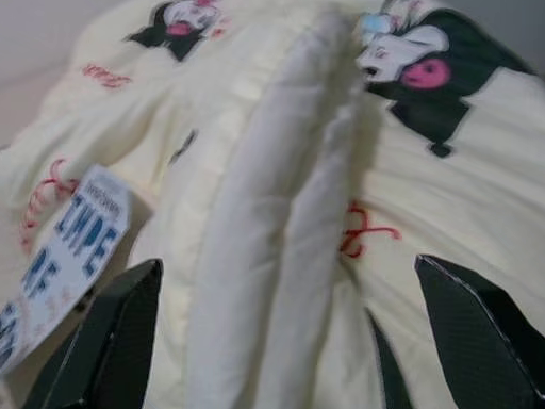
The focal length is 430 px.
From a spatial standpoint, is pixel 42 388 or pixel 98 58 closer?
pixel 42 388

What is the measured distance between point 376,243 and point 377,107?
15.9cm

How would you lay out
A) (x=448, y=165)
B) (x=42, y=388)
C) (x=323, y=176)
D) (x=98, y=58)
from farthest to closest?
(x=98, y=58), (x=448, y=165), (x=323, y=176), (x=42, y=388)

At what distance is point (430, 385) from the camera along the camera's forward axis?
0.225 meters

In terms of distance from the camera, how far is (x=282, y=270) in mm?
207

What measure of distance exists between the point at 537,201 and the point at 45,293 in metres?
0.378

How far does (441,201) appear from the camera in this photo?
0.983ft

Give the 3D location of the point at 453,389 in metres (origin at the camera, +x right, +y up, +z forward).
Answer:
(0.038, -0.039, 0.094)

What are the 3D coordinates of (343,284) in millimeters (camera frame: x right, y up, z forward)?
(40, -46, 250)

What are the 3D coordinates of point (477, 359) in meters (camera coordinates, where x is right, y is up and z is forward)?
(0.039, -0.029, 0.085)

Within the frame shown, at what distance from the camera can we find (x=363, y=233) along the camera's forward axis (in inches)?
11.74

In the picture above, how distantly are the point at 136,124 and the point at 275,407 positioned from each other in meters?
0.309

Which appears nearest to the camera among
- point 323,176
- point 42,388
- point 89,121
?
point 42,388

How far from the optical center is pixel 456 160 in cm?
32.9

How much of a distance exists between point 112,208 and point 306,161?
0.595ft

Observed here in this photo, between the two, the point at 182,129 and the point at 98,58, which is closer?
the point at 182,129

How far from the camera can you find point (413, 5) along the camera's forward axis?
483mm

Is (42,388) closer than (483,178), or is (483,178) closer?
(42,388)

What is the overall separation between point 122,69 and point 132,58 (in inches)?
1.44

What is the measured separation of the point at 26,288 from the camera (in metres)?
0.394

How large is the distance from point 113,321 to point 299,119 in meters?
0.185

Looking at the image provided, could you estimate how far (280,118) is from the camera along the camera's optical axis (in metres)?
0.241

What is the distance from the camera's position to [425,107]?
1.260 ft
